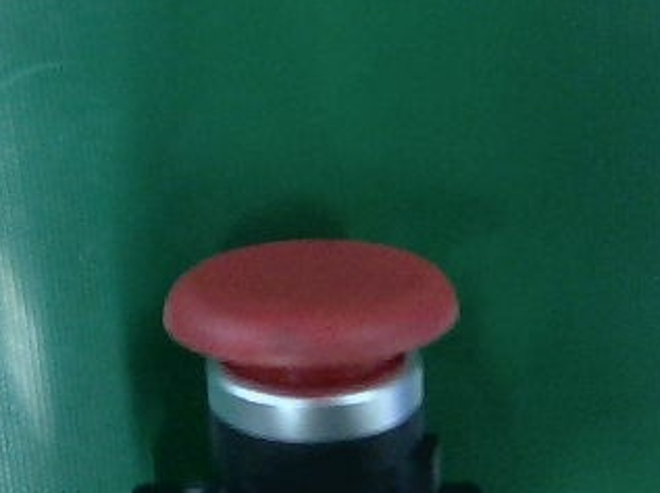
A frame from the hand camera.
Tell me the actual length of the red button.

About 1.6 inches.

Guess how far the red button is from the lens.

Roughly 5.1 inches from the viewpoint.

